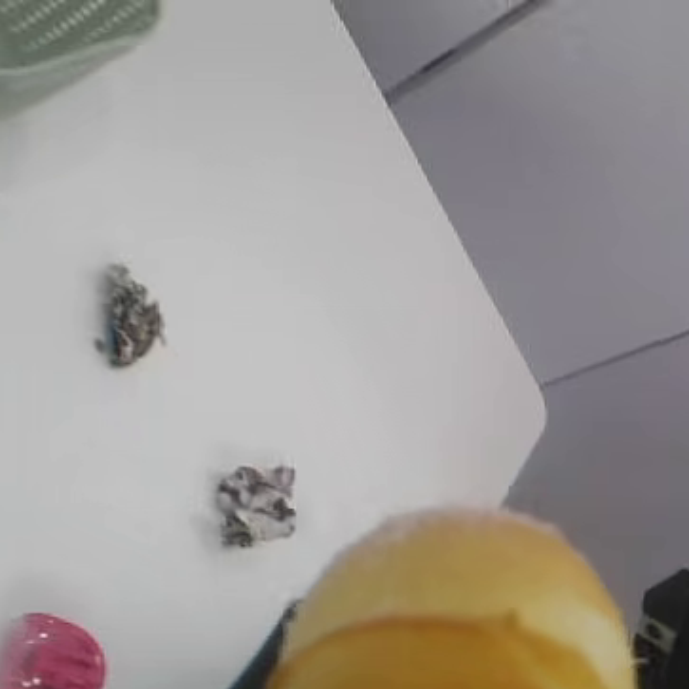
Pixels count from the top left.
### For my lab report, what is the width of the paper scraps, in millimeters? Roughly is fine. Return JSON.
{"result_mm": 40}

